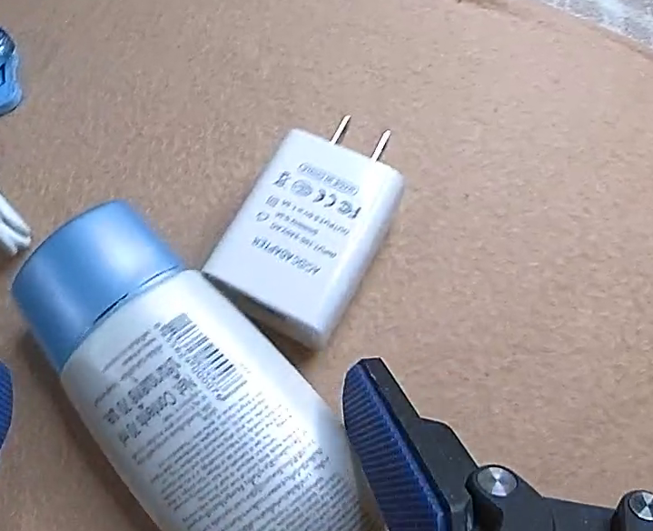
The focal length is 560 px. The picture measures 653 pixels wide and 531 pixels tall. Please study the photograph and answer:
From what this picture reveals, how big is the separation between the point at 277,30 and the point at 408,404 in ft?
0.476

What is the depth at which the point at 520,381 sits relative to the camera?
0.144 m

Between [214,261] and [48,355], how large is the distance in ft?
0.152

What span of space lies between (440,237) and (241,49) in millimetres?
96

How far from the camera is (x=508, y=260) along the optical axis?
0.516ft

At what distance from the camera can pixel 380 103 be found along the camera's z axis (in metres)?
0.178

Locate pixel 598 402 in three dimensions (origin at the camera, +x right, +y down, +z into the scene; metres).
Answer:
(0.078, 0.038, 0.142)

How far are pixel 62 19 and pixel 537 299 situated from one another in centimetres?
20.6

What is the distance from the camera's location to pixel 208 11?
196 mm

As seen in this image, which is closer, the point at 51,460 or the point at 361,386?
the point at 361,386

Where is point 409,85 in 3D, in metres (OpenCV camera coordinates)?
(0.030, -0.059, 0.181)

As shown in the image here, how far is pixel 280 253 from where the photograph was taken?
0.436 ft

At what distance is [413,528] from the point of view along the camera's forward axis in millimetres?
82

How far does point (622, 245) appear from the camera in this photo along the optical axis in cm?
16.0

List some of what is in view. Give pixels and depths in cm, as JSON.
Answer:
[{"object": "blue cap", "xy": [94, 281], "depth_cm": 12.0}, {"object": "white charger", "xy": [310, 237], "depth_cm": 13.4}]

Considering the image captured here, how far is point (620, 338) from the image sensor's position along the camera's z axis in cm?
14.9

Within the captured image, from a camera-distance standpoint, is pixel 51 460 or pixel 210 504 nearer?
pixel 210 504
